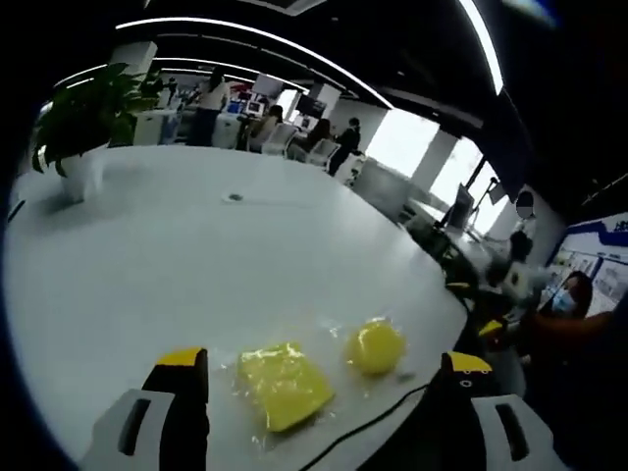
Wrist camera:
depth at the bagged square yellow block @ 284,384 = 6.8 inches
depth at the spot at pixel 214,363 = 7.4 inches
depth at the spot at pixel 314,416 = 7.3 inches
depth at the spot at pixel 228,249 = 13.4 inches
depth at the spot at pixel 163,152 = 22.0 inches
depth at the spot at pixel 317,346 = 10.6 inches
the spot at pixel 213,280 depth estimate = 10.9 inches
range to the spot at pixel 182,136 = 77.7 inches
